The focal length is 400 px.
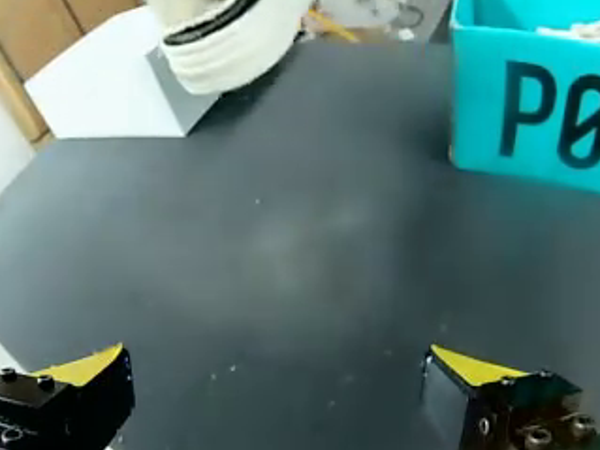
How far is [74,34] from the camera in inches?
50.26

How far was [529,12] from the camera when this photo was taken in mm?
439

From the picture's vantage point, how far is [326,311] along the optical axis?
318mm

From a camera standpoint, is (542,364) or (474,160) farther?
(474,160)

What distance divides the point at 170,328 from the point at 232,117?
336 mm

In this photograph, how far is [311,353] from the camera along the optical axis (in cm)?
29.6

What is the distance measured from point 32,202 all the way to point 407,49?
674 millimetres

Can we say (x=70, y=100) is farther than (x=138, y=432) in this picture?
Yes

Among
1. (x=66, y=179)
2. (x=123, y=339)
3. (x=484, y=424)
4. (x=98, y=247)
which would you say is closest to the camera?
(x=484, y=424)

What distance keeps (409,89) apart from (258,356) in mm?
397

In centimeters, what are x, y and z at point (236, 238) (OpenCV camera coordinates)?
(-6.4, 1.3, 39.5)

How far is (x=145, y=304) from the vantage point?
0.365m

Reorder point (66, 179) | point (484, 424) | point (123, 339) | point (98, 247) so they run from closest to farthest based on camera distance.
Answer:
point (484, 424) < point (123, 339) < point (98, 247) < point (66, 179)

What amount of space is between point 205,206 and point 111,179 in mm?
196

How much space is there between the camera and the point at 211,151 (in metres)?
0.514

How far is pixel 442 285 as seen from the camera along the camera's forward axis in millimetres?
307

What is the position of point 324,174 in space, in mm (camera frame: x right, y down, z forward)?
(27, -55, 430)

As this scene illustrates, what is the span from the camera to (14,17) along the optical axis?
1.029m

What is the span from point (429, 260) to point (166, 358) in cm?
24.1

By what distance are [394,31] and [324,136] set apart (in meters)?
1.527

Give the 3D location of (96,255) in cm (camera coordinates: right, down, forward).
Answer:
(-24.2, 3.7, 43.1)

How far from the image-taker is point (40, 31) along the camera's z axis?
114.0 cm

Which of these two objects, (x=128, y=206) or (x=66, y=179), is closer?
(x=128, y=206)
